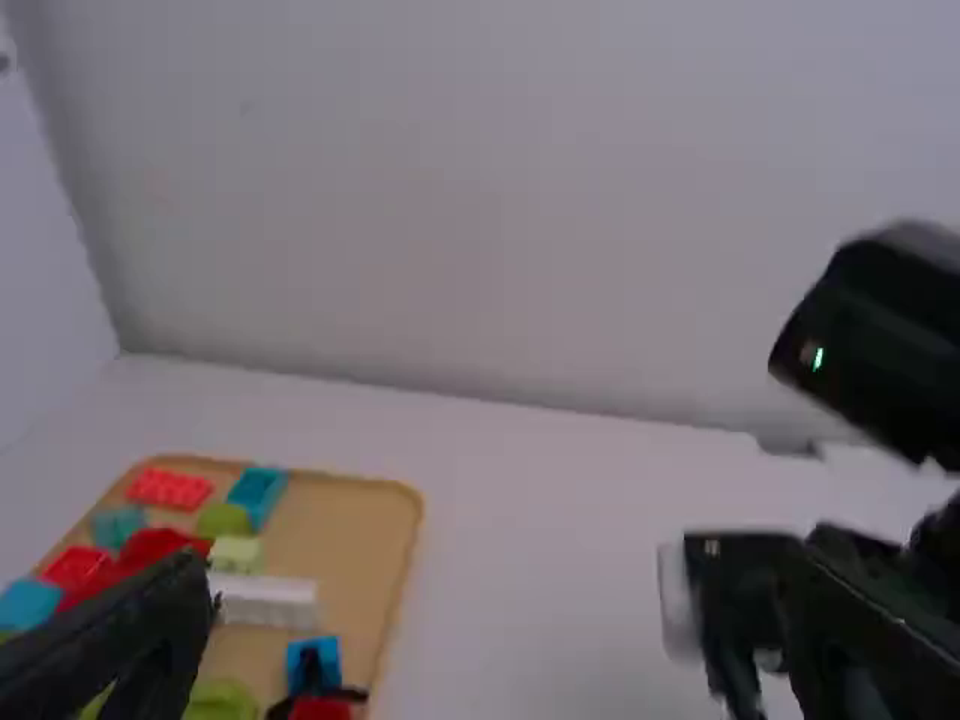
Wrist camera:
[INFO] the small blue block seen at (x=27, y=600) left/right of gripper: left
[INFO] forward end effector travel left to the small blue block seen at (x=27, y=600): 204mm
